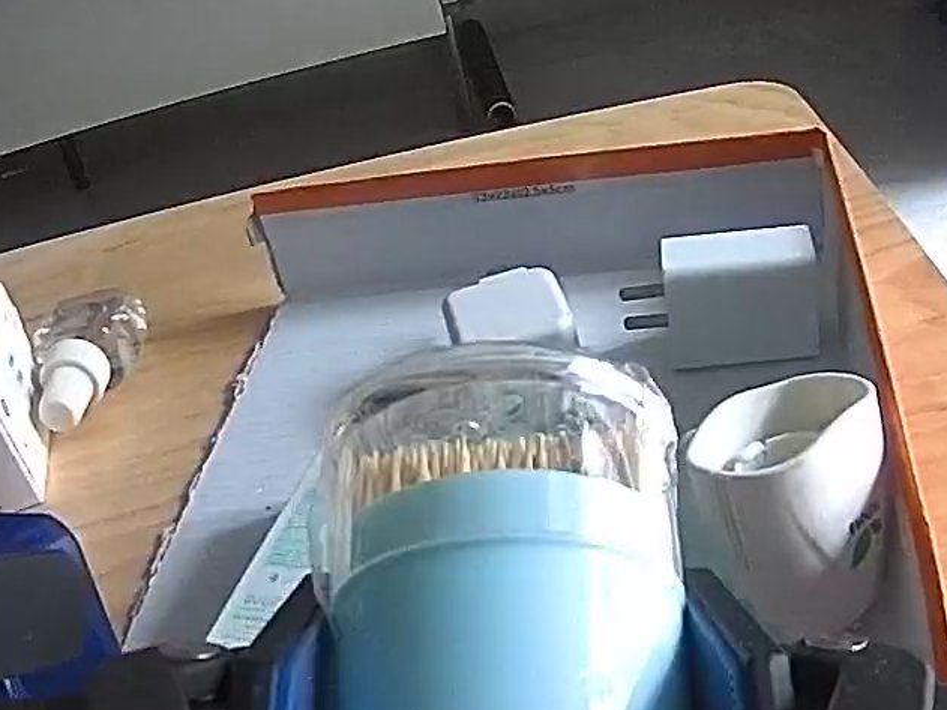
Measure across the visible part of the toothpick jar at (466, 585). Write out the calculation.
Physical size ≈ 3.9 cm
Opposite edges: (321, 594), (682, 574)
Size in the image = √((682 - 321)² + (594 - 574)²) = 362 px
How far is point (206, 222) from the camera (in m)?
0.549
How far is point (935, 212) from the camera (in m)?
1.118
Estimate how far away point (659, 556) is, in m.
0.117
